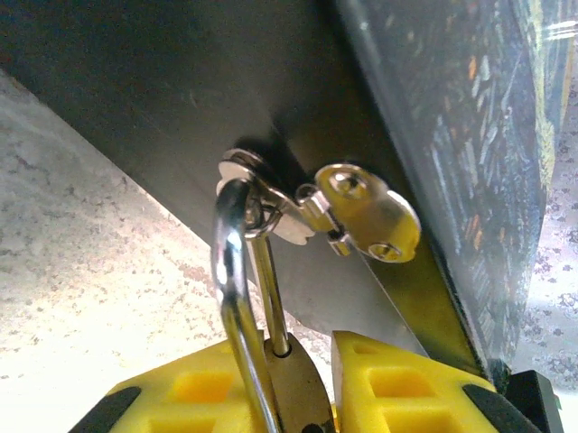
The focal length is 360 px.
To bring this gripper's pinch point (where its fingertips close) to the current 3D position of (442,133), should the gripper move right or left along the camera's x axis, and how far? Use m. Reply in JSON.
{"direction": "right", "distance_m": 0.019}

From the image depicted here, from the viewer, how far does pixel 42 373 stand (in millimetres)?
90

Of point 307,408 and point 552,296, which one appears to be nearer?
point 307,408

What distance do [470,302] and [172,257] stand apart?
87 mm

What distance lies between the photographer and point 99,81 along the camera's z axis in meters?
0.061

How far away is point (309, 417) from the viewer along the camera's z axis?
0.074 m

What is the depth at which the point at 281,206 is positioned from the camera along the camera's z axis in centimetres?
6.0

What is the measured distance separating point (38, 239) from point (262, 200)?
63 millimetres

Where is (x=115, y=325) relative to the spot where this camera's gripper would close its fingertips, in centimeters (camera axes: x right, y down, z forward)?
(-5.3, -0.3, 1.0)

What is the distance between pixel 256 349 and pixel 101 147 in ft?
0.222

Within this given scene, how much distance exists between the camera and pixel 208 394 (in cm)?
6.9

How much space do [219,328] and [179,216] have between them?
49 millimetres

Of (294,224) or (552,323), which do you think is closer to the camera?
(294,224)

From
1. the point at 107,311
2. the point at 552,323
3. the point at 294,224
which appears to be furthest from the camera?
the point at 552,323

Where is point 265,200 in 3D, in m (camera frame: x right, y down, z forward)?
(-0.005, -0.003, 0.060)

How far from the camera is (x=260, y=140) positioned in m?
0.051

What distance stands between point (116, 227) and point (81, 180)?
0.62 inches

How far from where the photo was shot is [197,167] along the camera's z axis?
7.0 centimetres

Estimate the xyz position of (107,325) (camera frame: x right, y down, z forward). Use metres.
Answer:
(-0.053, 0.031, 0.101)

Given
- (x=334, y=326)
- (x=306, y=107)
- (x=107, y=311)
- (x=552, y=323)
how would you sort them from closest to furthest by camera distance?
(x=306, y=107)
(x=107, y=311)
(x=334, y=326)
(x=552, y=323)

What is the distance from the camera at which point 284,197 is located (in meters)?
0.057

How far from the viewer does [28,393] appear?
3.46 inches

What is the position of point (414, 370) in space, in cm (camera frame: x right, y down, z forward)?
(2.4, 3.0, 6.9)

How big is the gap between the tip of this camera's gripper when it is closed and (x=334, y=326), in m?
0.048

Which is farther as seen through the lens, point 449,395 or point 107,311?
point 107,311

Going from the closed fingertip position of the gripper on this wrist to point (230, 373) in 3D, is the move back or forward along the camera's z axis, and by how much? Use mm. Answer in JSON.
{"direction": "back", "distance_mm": 24}

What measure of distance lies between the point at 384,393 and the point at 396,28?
69mm
